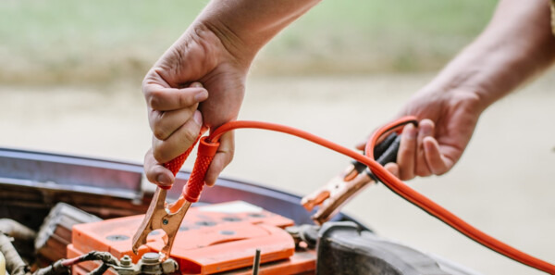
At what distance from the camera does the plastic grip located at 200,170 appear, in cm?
About 63.6 cm
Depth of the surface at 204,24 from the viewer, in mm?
About 653 mm
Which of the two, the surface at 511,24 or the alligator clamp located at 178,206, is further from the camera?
The surface at 511,24
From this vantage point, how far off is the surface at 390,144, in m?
About 0.832 m
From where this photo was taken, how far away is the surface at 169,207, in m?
About 0.651 m
